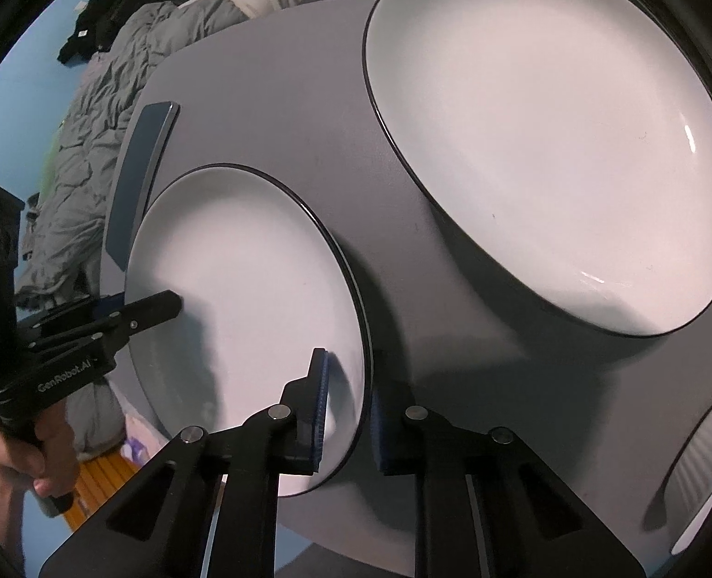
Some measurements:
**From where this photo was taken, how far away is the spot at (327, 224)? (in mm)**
123 mm.

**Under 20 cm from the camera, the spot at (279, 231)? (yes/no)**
Yes.

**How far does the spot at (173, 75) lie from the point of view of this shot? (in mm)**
165 mm.

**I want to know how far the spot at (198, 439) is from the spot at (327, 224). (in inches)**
3.8 in.

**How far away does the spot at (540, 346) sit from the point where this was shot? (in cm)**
9.4 cm.

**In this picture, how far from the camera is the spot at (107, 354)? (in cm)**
10.8 cm.

